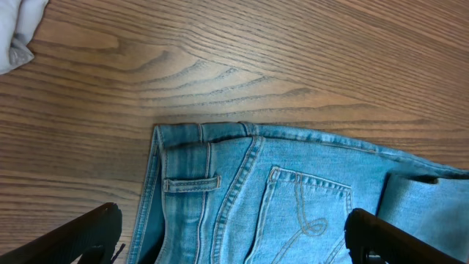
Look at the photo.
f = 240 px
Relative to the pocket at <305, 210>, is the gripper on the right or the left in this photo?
Left
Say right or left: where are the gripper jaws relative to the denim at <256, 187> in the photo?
Left
